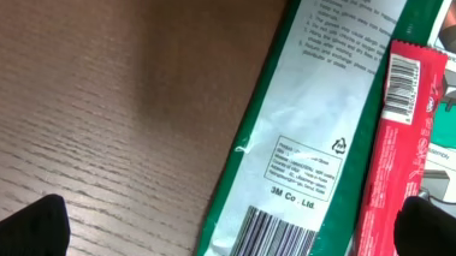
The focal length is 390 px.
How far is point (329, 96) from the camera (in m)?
0.193
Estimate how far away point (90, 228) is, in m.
0.192
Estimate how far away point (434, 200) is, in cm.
20.2
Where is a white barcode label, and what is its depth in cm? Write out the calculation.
Pixel: (403, 66)
Endpoints: (397, 121), (406, 58)
Apparent size = √((406 - 397)² + (121 - 58)²) = 64 px
Actual size ≈ 3.2 cm
Distance = focal length × actual size / apparent size = 390 × 3.2 / 64 = 19.5 cm
